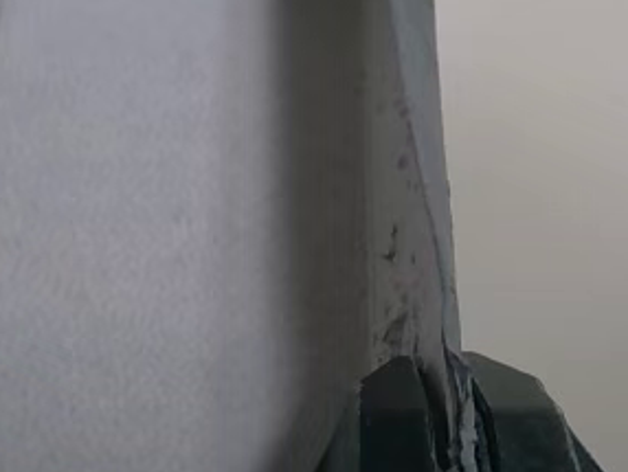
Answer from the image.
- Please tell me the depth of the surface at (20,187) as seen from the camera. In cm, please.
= 11.8
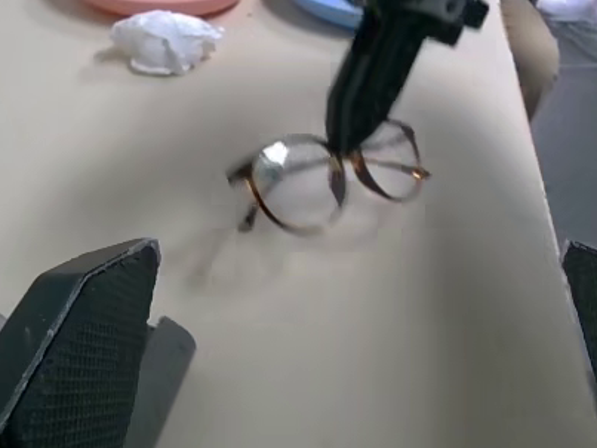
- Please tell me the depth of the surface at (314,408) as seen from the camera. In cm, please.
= 25.2
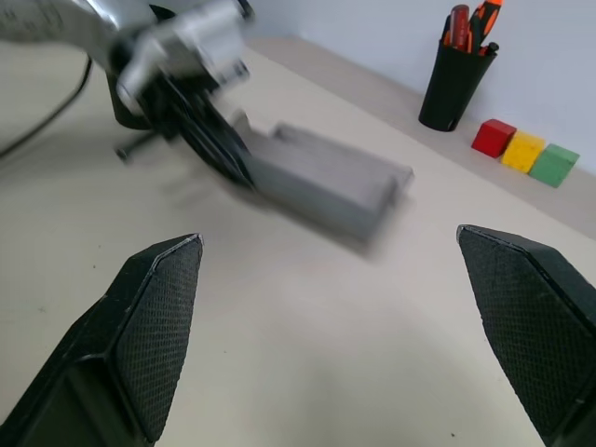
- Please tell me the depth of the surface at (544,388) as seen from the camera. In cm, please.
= 6.7
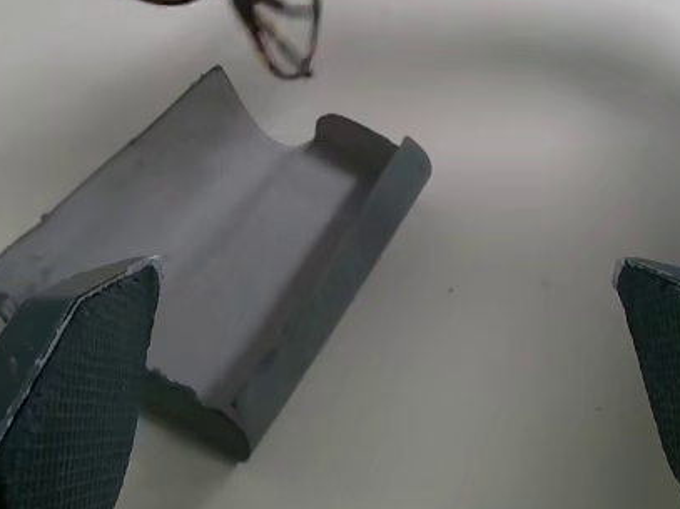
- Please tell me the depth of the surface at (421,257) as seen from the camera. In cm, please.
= 27.9
